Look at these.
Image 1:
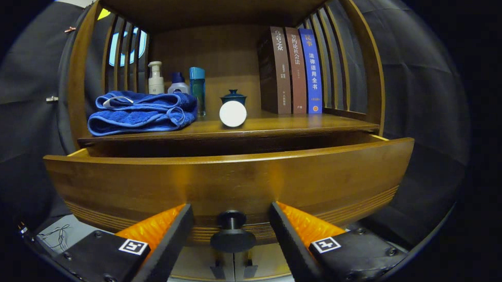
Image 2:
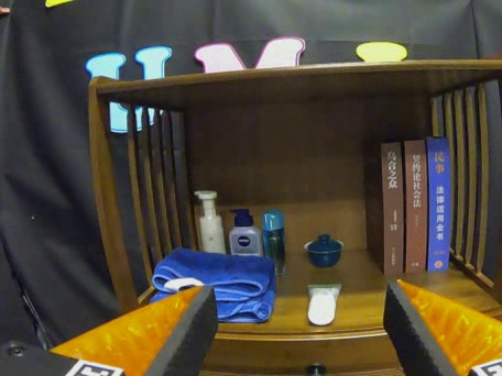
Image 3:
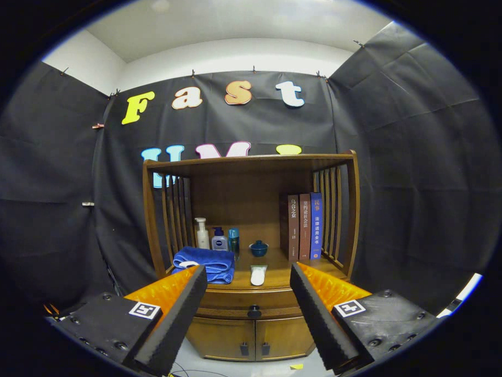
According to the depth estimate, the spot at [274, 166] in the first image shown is 6 inches from the camera.
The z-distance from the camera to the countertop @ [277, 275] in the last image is 19 inches.
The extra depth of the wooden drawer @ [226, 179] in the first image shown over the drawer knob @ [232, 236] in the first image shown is 1 inch.
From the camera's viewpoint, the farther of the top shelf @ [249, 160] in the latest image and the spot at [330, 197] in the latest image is the spot at [330, 197] in the latest image.
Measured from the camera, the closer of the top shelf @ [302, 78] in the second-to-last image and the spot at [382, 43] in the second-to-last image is the top shelf @ [302, 78] in the second-to-last image.
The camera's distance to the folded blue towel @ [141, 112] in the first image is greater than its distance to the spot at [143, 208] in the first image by 3 inches.
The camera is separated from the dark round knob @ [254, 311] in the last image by 14 inches.
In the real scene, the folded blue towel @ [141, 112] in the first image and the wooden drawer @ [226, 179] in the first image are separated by 7 inches, point to point.
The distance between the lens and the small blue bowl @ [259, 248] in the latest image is 25 inches.
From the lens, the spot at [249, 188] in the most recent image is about 30 inches away.
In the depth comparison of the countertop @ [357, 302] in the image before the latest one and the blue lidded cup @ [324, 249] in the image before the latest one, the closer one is the countertop.
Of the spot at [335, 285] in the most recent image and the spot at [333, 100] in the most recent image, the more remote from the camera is the spot at [333, 100] in the most recent image.
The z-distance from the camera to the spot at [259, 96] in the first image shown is 21 inches.
